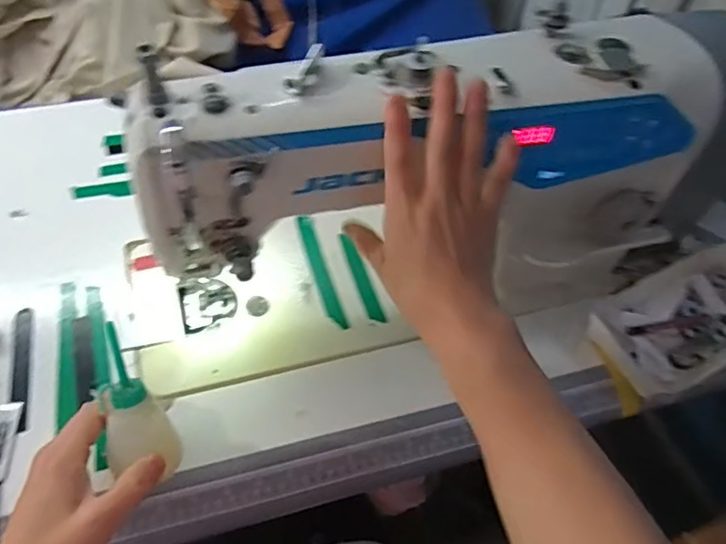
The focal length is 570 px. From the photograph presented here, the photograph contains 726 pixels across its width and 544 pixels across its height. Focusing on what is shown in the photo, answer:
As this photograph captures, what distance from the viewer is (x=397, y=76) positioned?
391 millimetres

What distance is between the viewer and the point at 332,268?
1.863 ft

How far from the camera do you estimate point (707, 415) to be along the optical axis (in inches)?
36.48

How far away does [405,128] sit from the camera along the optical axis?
368 millimetres

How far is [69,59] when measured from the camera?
2.468 ft

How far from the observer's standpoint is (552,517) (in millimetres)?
318

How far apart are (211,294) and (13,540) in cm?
26.2

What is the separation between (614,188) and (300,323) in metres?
0.295

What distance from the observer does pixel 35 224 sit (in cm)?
75.9

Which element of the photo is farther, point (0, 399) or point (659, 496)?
point (659, 496)

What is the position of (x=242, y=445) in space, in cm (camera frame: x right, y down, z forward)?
(-9.8, 14.0, 45.4)

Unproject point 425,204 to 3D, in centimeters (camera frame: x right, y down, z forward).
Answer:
(3.9, -4.3, 36.6)

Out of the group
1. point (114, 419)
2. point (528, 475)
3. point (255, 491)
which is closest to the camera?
point (528, 475)

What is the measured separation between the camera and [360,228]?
1.387 ft

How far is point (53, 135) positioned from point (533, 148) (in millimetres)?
645

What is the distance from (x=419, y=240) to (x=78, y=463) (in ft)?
0.844

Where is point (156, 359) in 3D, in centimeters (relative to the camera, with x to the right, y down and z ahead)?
(-18.1, 7.7, 48.8)

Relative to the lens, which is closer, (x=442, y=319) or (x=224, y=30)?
(x=442, y=319)

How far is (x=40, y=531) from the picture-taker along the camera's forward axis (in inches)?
12.70

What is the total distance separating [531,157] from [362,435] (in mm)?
253

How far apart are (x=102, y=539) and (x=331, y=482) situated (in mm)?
186

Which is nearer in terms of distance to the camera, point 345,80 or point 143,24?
point 345,80

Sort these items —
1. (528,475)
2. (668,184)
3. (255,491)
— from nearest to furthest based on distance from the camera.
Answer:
(528,475)
(255,491)
(668,184)
